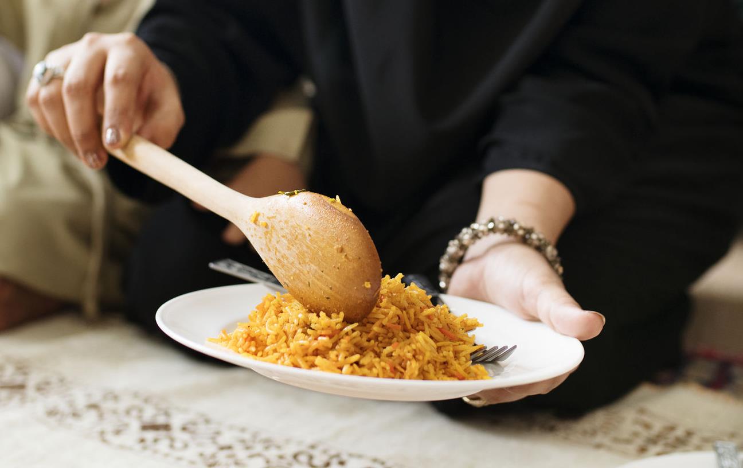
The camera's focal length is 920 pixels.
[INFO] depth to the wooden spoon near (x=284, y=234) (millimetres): 536
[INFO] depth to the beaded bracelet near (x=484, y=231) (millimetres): 637
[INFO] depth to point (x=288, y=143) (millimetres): 865
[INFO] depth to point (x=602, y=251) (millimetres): 788
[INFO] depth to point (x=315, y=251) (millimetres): 529
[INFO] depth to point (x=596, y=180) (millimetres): 729
